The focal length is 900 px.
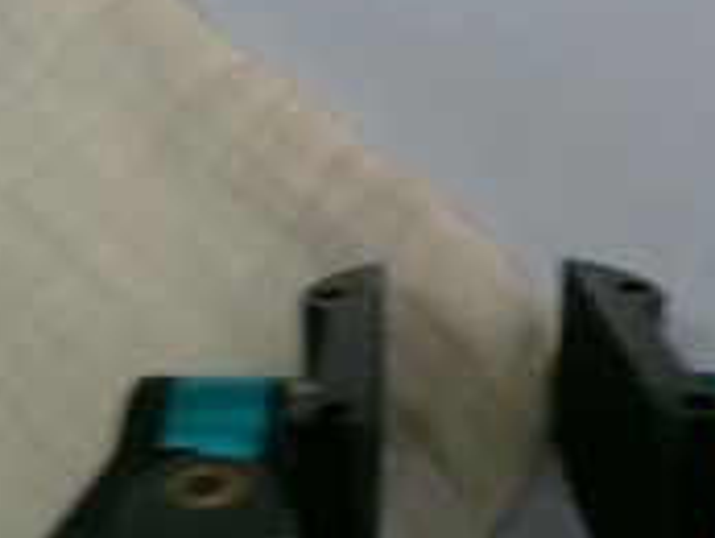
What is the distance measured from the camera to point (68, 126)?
0.450 ft

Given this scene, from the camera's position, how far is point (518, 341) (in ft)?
0.327

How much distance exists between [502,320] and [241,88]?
5.8 cm

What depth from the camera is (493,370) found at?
0.097 meters

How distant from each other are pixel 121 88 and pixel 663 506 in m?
0.102

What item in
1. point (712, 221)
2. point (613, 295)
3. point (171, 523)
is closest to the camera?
point (171, 523)

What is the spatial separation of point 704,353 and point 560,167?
31 millimetres

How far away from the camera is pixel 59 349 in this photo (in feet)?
0.400

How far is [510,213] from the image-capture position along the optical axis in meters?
0.120

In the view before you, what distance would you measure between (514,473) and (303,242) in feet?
0.137

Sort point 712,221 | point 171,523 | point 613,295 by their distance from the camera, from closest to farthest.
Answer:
point 171,523 → point 613,295 → point 712,221

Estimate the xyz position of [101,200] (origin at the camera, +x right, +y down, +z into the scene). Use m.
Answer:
(-0.037, -0.010, 0.131)

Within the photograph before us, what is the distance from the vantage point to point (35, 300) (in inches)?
4.94

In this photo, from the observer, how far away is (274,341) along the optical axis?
117mm

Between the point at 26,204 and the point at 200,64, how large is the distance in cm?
3.3

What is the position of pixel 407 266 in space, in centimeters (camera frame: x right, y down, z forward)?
(0.6, 0.0, 11.5)

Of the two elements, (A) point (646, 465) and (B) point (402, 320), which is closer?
(A) point (646, 465)

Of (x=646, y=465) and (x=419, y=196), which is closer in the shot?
(x=646, y=465)

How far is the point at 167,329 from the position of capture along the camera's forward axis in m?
0.121

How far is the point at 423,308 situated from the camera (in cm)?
10.2

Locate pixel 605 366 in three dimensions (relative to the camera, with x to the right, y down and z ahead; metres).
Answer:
(0.023, 0.009, 0.082)
